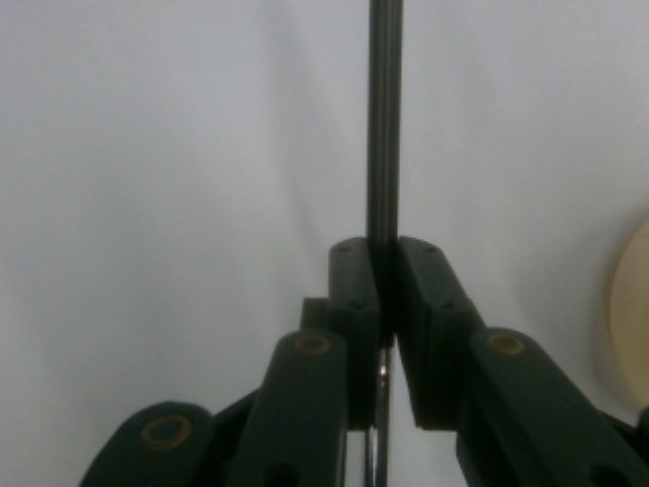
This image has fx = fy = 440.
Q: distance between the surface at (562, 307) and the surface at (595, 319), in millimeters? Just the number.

14

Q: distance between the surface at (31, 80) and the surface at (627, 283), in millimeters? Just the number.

221

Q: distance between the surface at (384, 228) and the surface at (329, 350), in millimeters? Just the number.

31

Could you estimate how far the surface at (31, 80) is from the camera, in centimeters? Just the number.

15.8

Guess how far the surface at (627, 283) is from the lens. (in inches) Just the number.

5.9

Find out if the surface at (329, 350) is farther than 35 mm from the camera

Yep

